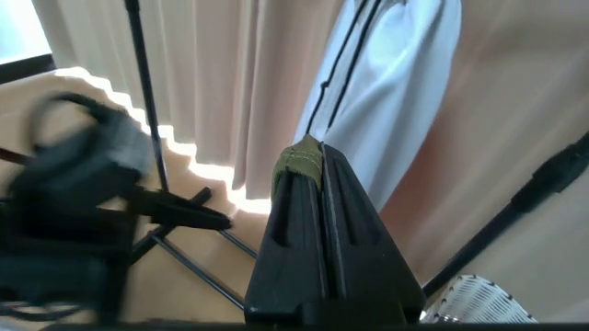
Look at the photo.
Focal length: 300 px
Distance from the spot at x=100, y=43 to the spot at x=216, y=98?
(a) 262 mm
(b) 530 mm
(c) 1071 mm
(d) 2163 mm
b
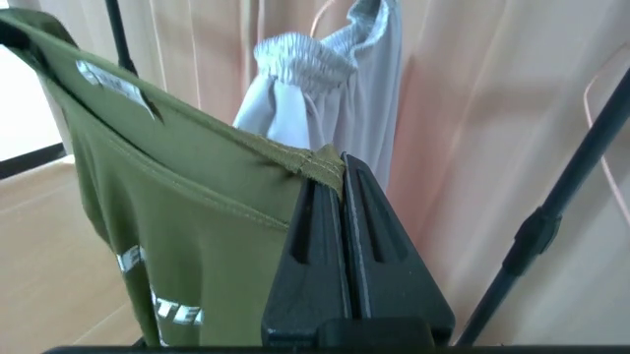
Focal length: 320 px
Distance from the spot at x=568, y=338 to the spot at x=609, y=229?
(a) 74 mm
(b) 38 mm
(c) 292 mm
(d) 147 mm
c
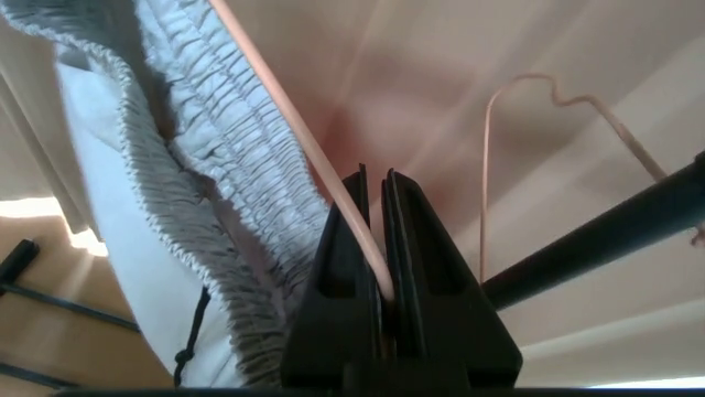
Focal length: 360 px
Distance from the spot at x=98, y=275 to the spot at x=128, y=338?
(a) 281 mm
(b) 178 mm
b
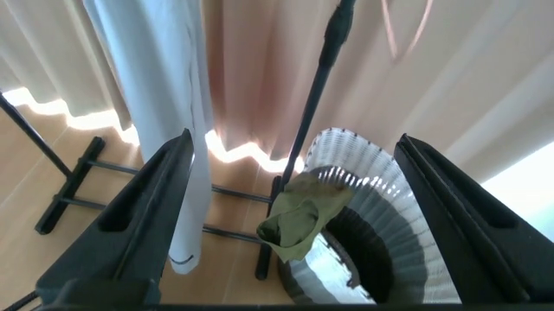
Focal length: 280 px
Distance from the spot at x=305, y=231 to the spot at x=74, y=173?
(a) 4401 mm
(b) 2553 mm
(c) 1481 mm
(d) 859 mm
d
